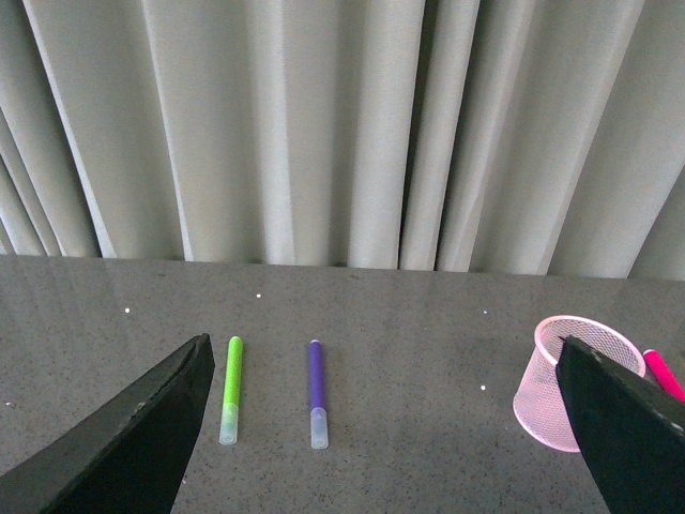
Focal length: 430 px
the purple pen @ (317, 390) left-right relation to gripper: left
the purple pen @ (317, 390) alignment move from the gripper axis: 1.4 in left, 10.5 in down
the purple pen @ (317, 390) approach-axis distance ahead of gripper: 9.5 in
